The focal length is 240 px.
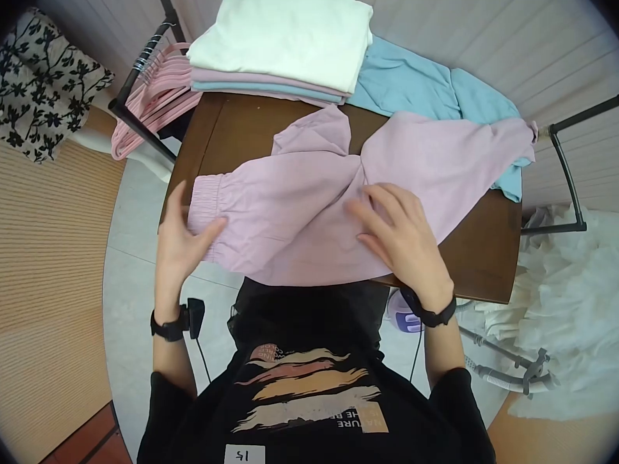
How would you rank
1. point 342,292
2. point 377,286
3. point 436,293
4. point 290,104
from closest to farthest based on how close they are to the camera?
point 436,293, point 290,104, point 342,292, point 377,286

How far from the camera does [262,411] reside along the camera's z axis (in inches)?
7.78

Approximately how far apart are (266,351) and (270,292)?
0.194 meters

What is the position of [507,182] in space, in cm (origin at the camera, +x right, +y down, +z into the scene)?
(44.7, -11.9, 39.4)

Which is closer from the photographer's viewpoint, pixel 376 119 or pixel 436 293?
pixel 436 293

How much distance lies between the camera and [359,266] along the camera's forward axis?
38.2 cm

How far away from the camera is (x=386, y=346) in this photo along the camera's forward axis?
107.9cm

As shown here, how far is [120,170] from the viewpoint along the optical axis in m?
1.063

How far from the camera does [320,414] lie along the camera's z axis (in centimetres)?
19.9

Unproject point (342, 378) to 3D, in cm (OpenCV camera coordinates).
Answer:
(4.5, 20.0, 28.1)

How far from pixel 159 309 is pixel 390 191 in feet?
1.165

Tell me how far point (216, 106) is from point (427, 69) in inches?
18.64

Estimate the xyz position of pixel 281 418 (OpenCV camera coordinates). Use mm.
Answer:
(-30, 189, 188)

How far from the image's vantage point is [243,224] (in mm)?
362

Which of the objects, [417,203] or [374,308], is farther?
[374,308]

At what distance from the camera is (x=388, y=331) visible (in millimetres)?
1088

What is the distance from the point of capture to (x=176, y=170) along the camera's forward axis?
0.390 meters

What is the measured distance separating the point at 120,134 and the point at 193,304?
47.9cm

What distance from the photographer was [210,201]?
34.9 cm

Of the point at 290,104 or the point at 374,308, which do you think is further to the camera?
the point at 374,308

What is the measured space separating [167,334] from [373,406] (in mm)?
297

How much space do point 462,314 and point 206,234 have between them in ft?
4.707

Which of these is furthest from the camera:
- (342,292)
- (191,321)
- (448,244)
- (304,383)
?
(342,292)
